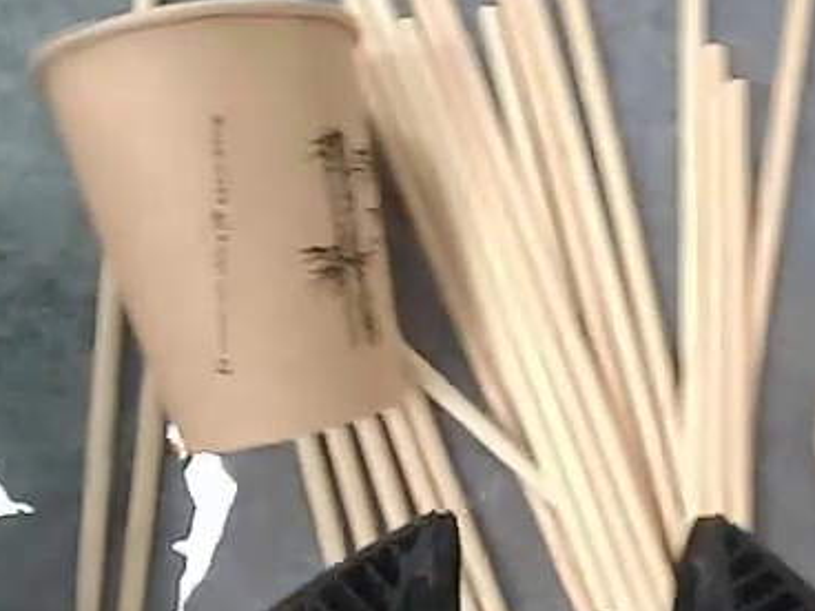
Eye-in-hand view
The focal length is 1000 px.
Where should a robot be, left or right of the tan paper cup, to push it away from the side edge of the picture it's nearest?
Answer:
Left.
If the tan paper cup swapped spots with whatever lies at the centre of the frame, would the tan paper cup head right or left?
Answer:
Right.
